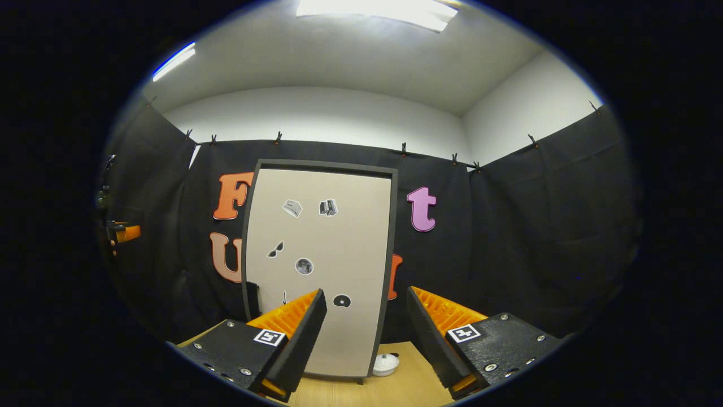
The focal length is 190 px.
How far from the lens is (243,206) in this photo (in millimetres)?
1011

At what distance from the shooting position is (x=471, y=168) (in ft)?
4.145

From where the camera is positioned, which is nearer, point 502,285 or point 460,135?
point 502,285

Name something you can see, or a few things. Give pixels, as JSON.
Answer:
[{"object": "cabinet", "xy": [319, 271]}]

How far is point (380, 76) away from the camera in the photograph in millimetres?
1584

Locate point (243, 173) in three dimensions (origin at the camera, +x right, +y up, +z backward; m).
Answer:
(-0.836, 0.271, -1.050)

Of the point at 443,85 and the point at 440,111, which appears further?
the point at 440,111

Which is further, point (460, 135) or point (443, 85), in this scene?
point (460, 135)

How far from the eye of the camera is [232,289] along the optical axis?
2.934ft

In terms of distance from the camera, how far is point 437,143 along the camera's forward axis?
6.046 ft

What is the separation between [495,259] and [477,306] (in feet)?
1.182

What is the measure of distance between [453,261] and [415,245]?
347mm

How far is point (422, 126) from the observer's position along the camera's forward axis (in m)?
1.871

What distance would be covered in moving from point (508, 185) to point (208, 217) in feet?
6.519

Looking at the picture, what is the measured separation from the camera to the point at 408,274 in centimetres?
108.8

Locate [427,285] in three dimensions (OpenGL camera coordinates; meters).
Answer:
(0.448, -0.607, -1.079)

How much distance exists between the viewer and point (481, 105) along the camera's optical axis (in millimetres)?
1471

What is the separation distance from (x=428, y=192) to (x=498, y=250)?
66.5 centimetres
